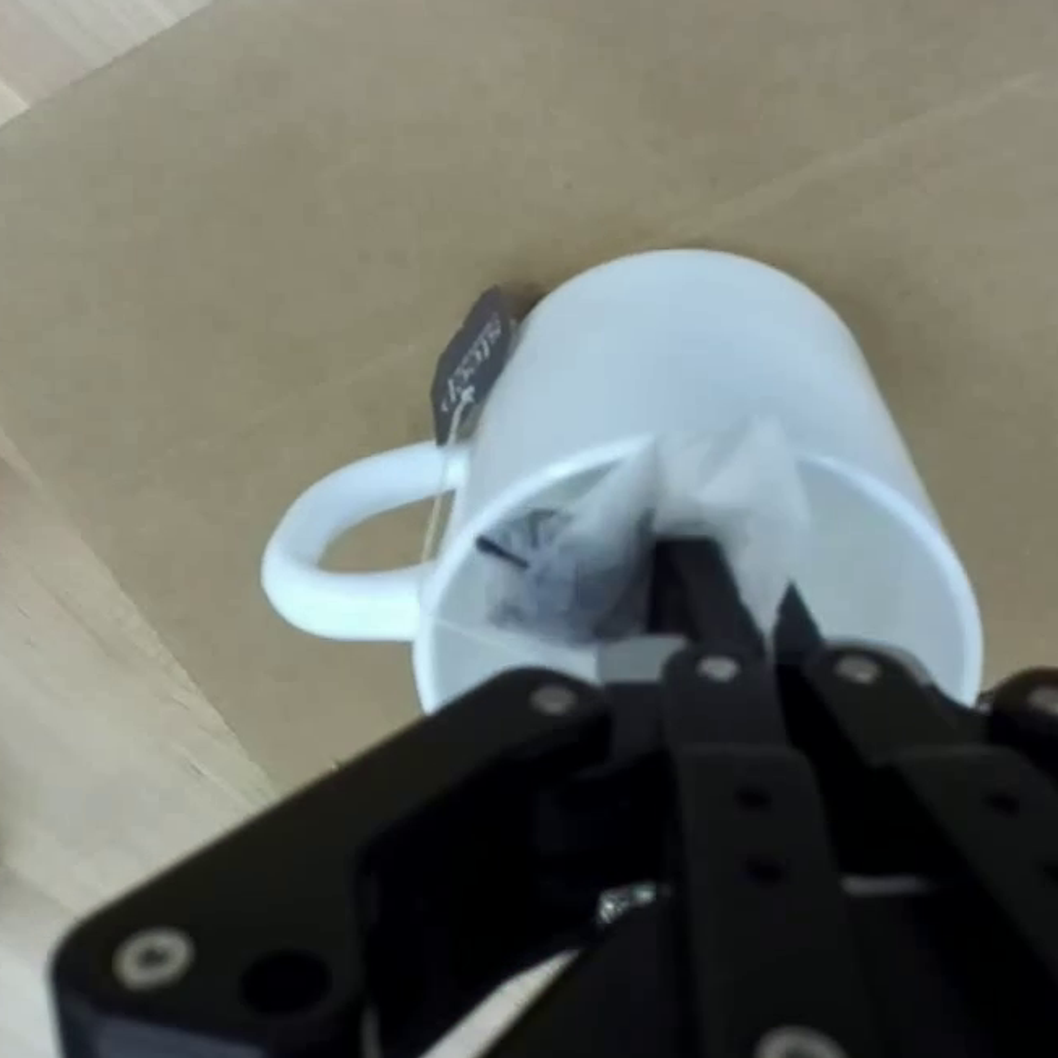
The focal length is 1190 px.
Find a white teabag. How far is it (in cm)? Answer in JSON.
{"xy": [713, 485], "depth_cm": 15.8}
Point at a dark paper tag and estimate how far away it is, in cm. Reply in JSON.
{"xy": [475, 355], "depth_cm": 21.5}
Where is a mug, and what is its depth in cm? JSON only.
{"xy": [684, 344], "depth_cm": 18.3}
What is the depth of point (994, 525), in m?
0.255
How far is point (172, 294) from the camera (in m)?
0.248
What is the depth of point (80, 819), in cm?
44.8
